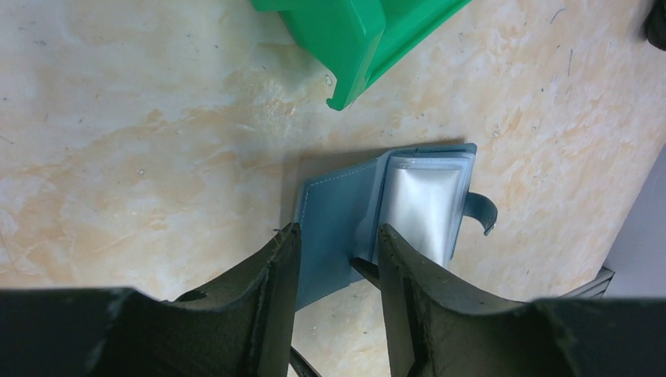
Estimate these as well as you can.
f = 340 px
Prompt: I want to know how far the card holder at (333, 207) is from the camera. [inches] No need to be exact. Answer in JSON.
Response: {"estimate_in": 8}

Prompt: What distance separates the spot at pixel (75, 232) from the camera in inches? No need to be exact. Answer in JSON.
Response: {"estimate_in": 6}

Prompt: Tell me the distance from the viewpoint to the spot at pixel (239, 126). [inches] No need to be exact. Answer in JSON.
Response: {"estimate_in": 7}

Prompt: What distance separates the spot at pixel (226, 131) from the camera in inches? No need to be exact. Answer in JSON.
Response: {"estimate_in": 6}

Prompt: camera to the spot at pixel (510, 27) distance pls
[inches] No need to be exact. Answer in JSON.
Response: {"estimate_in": 9}

